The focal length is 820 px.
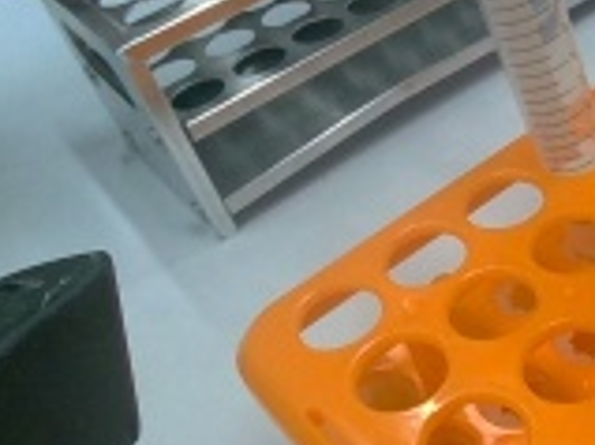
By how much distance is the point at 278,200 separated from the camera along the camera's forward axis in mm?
296

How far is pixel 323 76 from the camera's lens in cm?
29.0

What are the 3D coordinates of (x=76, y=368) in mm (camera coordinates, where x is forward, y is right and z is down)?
(84, -21, 14)

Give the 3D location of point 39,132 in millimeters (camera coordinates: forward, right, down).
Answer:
(402, -112, -39)

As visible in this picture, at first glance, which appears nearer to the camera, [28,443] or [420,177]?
[28,443]

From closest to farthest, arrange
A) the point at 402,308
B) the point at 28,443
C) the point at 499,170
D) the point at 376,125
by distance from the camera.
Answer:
the point at 28,443, the point at 402,308, the point at 499,170, the point at 376,125

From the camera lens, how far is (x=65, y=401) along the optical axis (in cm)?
8.2

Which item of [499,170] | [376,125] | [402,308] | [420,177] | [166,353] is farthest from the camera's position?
[376,125]

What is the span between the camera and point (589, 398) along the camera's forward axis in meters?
0.13

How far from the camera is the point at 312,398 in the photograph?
152mm

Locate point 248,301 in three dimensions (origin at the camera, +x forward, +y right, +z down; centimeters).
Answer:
(25.9, -1.4, 2.4)

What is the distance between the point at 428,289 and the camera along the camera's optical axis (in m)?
0.16

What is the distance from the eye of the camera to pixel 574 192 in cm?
17.0

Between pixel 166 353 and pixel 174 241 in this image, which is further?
pixel 174 241

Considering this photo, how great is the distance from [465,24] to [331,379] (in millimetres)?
191

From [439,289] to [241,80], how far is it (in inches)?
5.39

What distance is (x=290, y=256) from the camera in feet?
0.88

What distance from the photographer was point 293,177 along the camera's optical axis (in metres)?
0.30

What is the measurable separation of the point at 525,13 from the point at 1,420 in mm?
122

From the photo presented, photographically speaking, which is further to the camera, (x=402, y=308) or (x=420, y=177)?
(x=420, y=177)

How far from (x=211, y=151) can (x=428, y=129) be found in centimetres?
7.8

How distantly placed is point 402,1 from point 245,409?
0.493 feet

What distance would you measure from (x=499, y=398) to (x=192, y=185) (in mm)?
161
